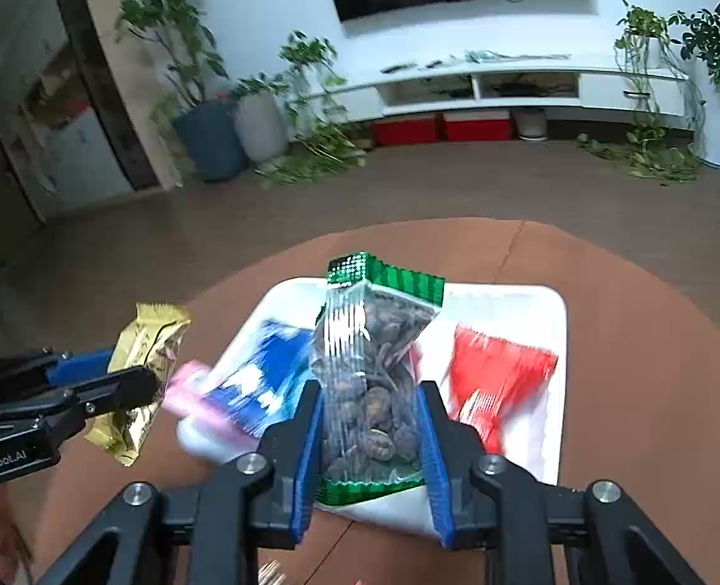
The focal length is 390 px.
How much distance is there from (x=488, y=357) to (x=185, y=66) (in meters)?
2.558

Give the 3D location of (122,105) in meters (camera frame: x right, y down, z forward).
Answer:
(-1.820, -1.413, 2.282)

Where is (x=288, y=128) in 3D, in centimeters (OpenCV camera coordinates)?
(-44.2, -101.3, 220.9)

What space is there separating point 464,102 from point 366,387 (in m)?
2.010

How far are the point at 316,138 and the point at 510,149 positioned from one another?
1.034 meters

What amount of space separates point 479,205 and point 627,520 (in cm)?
150.4

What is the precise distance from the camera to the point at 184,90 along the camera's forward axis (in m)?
2.164

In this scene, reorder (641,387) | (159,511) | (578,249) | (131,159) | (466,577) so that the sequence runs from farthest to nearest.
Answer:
(131,159) → (578,249) → (641,387) → (466,577) → (159,511)

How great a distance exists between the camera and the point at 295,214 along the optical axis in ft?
5.729

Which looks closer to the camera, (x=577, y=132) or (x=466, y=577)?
(x=466, y=577)

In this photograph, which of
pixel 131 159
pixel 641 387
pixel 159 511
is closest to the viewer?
pixel 159 511

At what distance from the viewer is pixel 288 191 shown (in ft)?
6.474

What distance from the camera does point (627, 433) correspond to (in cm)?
19.4

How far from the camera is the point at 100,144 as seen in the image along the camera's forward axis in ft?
8.561

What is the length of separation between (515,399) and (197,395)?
0.759 ft

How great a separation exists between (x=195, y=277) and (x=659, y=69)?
8.205 feet

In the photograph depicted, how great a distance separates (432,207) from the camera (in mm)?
1502

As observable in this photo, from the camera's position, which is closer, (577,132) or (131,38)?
(577,132)

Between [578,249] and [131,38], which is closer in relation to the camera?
[578,249]

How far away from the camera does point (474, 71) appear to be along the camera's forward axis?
1.615 m

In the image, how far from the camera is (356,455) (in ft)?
0.345

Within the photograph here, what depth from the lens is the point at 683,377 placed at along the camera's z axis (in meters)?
0.202

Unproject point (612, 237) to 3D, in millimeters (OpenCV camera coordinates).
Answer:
(868, -189, 1118)
